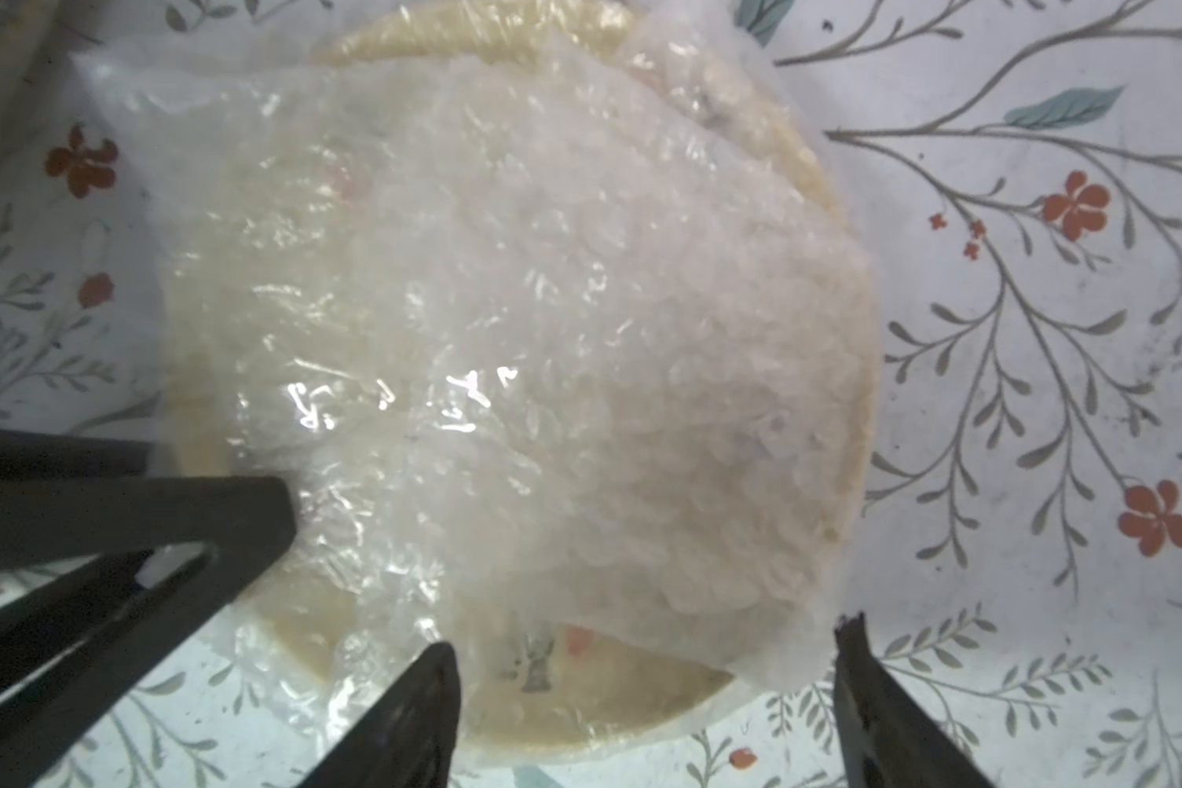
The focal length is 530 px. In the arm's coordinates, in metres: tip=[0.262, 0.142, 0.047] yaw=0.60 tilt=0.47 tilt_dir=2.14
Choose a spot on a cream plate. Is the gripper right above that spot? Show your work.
Cream plate: at (633, 712)
Where the gripper would land: (649, 612)
Error right in the picture ≈ -0.002 m
Error up in the picture ≈ -0.021 m
Picture right, in the arm's axes = (cos(yaw), sin(yaw)) = (cos(0.60), sin(0.60)) = (0.825, 0.565)
Picture up, in the arm's axes = (-sin(yaw), cos(yaw)) = (-0.565, 0.825)
Move = error right × picture right + error up × picture up = -0.002 × (0.825, 0.565) + (-0.021) × (-0.565, 0.825) = (0.010, -0.018) m
New position = tip + move = (0.262, 0.142) + (0.010, -0.018) = (0.272, 0.124) m
Distance to move = √(0.010² + (-0.018)²) = 0.021 m
Lined up (within 0.02 m)? 0.021 ≥ 0.02, so no
